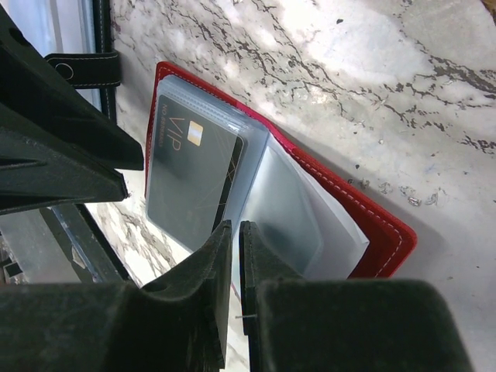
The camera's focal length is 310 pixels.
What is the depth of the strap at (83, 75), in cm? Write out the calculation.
Actual span ≈ 2.1 cm
Opposite edges: (82, 54), (84, 88)
Apparent span = √((84 − 82)² + (88 − 54)²) = 34 px
Depth = focal length × actual span ÷ apparent span = 310 × 2.1 ÷ 34 = 19.1 cm
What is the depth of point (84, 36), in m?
0.208
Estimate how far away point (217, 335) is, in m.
0.100
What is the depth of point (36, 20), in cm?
25.1
